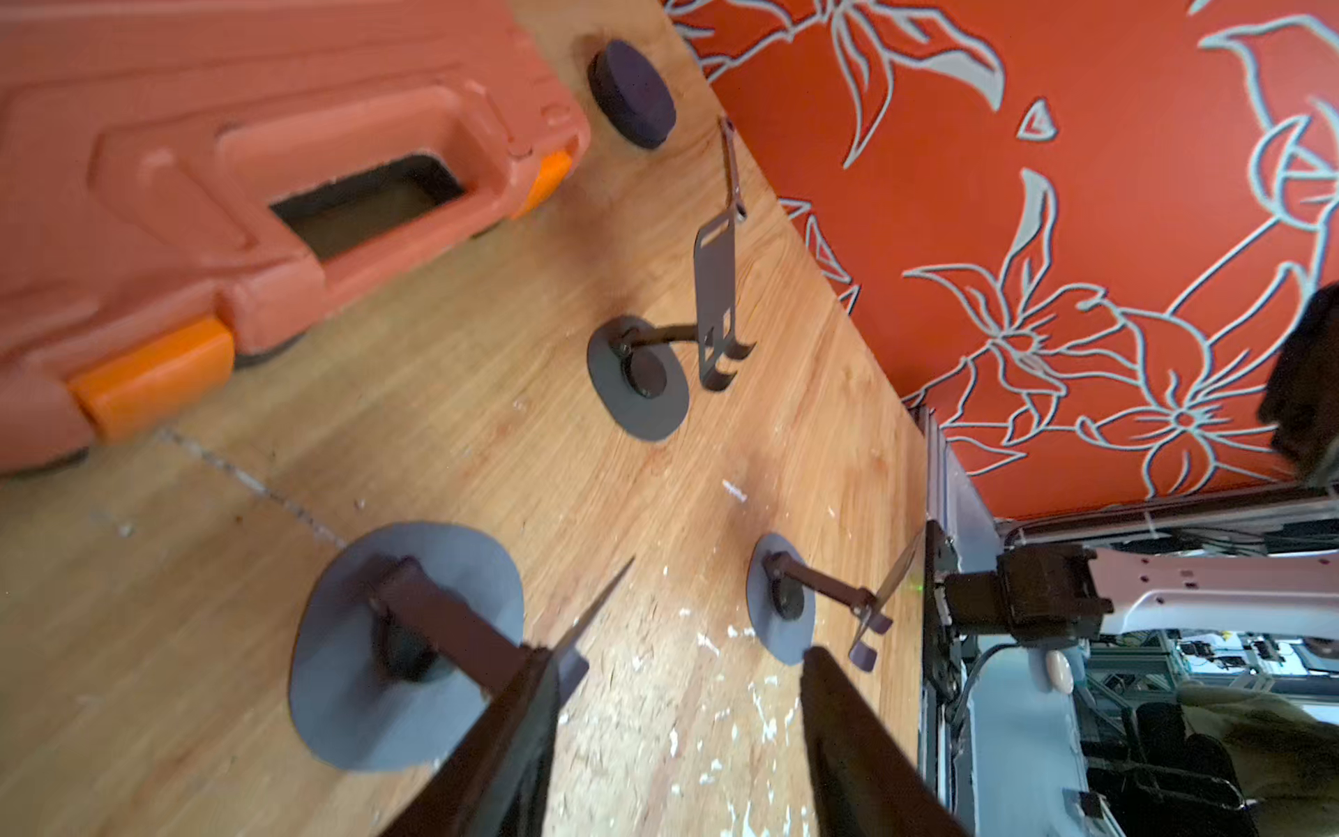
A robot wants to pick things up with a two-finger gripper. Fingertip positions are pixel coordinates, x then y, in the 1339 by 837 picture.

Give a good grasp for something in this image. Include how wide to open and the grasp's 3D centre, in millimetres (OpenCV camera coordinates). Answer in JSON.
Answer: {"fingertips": [[383, 664], [478, 582]], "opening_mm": 39, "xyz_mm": [-90, 75, 175]}

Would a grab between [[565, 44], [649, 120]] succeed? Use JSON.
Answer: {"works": false, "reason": "finger_hits_object"}

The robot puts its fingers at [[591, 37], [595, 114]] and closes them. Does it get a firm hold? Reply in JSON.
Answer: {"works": false, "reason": "slips"}

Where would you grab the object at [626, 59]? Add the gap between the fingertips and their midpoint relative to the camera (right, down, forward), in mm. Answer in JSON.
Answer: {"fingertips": [[588, 51], [653, 154]], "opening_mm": 90, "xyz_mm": [-48, -240, 400]}

